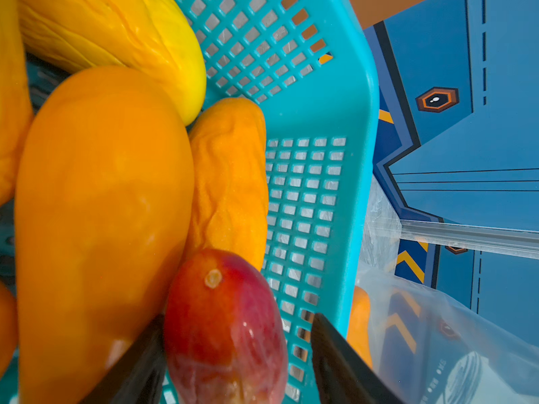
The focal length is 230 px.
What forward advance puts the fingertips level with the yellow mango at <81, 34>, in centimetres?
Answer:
about 5.0 cm
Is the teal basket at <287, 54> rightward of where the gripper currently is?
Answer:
yep
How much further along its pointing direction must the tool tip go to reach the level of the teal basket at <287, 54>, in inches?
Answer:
about 4.5 in
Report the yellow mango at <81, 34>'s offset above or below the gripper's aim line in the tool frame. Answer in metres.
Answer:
0.102 m up
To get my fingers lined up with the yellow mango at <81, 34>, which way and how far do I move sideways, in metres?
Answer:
0.066 m left
